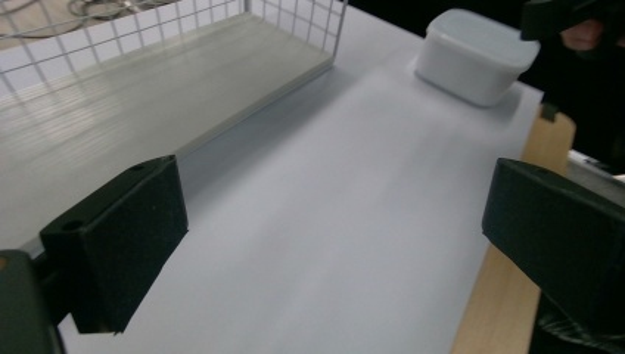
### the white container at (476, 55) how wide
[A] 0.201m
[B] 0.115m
[B] 0.115m

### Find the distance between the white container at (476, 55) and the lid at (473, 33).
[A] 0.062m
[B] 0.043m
[B] 0.043m

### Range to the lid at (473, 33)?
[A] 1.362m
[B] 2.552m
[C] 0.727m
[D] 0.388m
[D] 0.388m

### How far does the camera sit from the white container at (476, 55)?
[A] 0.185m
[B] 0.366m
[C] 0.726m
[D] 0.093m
[B] 0.366m

